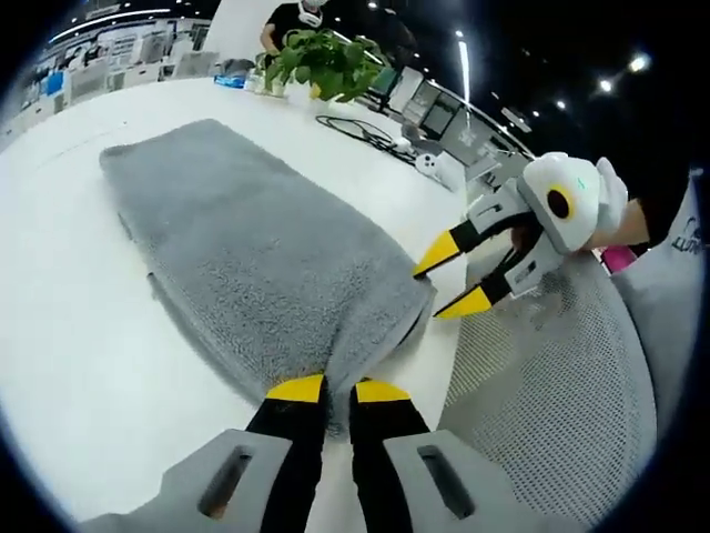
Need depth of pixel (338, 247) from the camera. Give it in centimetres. 18.4 centimetres
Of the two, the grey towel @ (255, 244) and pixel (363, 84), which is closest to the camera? the grey towel @ (255, 244)
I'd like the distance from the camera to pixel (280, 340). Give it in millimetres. 119 millimetres
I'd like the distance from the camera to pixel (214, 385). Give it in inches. 3.8 inches
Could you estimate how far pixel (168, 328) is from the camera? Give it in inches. 4.0 inches
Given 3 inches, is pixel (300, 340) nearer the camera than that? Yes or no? no
